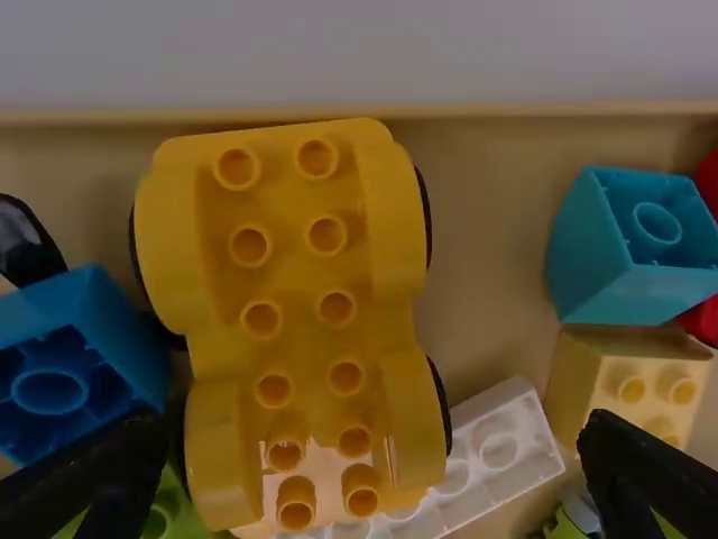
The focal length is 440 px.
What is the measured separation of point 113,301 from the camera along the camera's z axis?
9.5cm

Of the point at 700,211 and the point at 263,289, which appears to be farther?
the point at 700,211

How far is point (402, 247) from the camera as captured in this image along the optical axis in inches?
3.34

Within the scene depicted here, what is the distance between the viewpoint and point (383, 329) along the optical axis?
0.096 m

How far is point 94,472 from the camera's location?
0.072 m

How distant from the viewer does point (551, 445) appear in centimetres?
13.0

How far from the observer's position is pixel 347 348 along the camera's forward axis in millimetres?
95

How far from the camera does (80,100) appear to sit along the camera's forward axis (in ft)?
0.329

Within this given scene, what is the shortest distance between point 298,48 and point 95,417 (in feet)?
0.312

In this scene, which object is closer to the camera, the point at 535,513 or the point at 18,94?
the point at 18,94

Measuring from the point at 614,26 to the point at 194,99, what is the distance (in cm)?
11.2

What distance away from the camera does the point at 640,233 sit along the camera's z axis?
105 mm

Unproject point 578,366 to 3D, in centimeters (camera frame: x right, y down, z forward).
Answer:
(6.2, 2.7, 12.8)

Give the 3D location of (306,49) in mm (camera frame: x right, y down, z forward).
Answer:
(-15, -54, 106)

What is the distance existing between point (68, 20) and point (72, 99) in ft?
0.054

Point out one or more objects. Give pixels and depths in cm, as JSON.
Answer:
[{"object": "white block", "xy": [525, 450], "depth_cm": 13.1}, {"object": "blue block", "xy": [108, 337], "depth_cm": 8.7}, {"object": "pale-yellow block", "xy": [595, 366], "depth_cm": 12.1}]

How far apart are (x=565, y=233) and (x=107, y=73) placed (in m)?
0.122
